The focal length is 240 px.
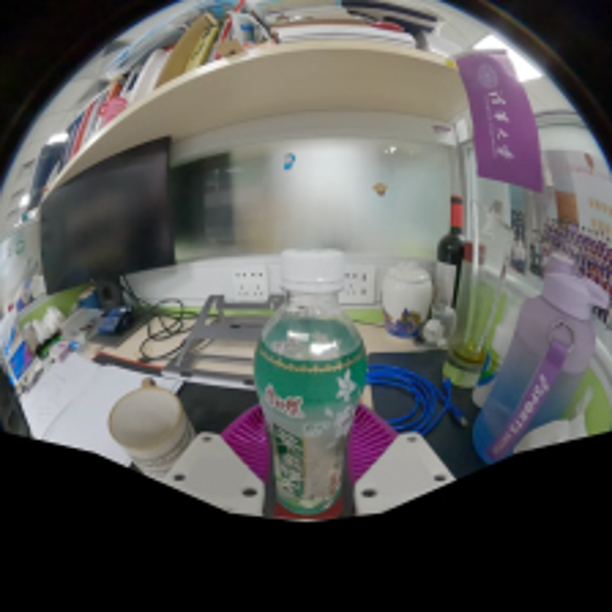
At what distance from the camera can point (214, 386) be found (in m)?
0.331

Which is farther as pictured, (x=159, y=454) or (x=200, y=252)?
(x=200, y=252)

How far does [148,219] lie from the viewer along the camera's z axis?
0.427 m

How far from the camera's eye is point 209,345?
0.435m

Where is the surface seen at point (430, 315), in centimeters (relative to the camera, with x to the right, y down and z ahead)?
(23.0, 1.9, 40.3)

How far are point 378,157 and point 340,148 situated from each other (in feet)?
0.267

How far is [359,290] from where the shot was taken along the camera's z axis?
489 millimetres

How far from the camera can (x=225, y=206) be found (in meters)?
0.491

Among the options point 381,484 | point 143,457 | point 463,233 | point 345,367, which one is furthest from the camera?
point 463,233

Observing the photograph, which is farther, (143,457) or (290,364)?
(143,457)

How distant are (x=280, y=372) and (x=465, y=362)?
329 mm

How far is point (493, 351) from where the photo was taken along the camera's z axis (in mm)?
228

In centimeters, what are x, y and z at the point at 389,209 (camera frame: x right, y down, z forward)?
(17.3, -20.2, 45.3)

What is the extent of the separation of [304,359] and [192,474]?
0.215 feet

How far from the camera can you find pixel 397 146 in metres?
0.393

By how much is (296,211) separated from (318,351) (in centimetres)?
44.8

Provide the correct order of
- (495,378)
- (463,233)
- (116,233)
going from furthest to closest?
(116,233)
(463,233)
(495,378)

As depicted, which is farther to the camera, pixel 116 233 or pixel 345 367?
pixel 116 233

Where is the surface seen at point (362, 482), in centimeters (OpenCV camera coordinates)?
(2.0, 6.4, 6.7)

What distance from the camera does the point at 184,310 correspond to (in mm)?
567

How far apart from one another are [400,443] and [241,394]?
27.3cm

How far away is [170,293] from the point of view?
1.850 ft

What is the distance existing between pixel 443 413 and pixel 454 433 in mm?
35
